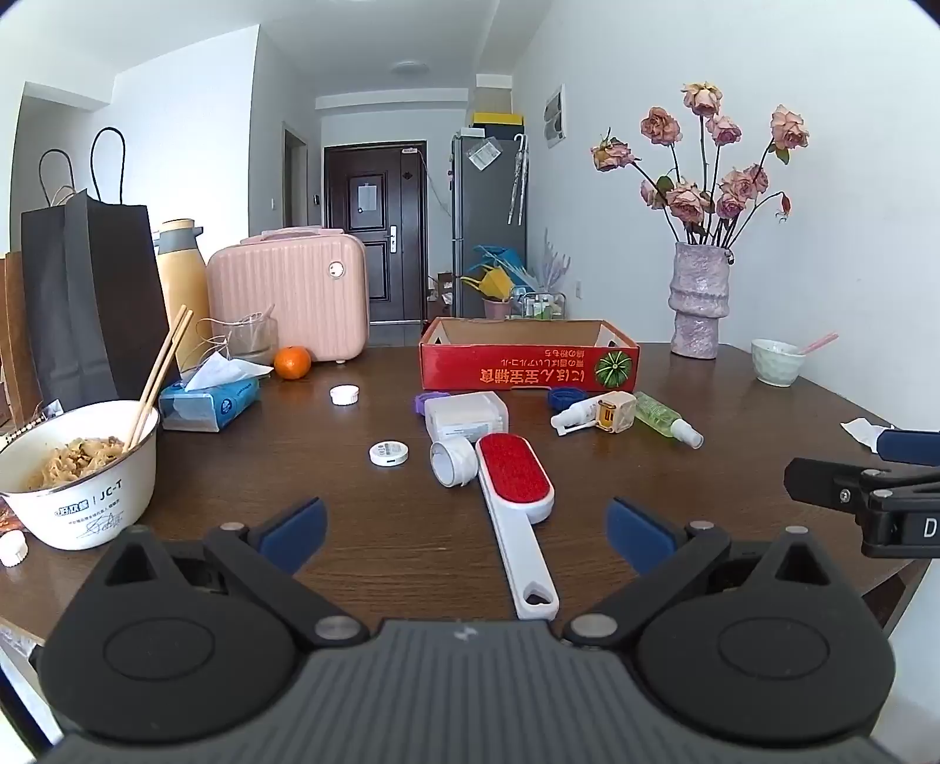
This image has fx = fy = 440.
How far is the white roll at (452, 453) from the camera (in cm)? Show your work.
Physical size ≈ 4.4 cm
Edges: (450, 436), (458, 484)
Size in the image = √((458 - 450)² + (484 - 436)²) = 49 px
Distance from the camera = focal length · physical size / size in the image = 440 · 4.4 / 49 = 39.5 cm
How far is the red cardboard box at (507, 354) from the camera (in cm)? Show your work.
Physical size ≈ 32.4 cm
Edges: (420, 354), (638, 356)
Size in the image = √((638 - 420)² + (356 - 354)²) = 218 px
Distance from the camera = focal length · physical size / size in the image = 440 · 32.4 / 218 = 65.4 cm
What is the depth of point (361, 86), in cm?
367.5
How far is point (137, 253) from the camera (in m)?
0.46
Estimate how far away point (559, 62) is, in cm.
200.1
